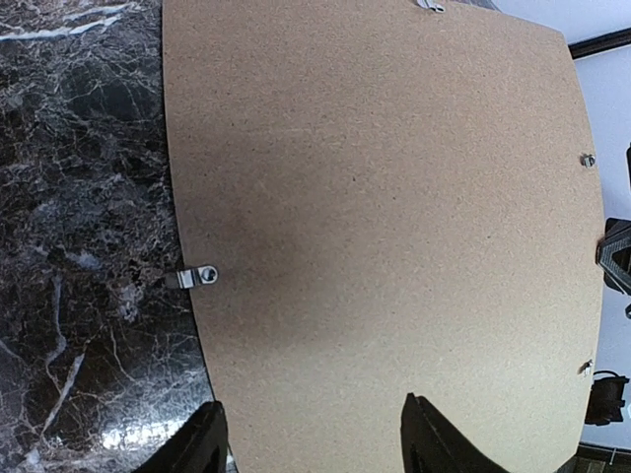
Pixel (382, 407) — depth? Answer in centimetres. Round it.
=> 17 cm
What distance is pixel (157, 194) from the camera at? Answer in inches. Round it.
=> 5 in
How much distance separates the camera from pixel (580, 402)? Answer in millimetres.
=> 228 mm
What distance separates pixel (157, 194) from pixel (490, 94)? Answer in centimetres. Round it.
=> 22 cm
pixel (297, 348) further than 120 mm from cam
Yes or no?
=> Yes
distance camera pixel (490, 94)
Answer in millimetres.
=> 200 mm
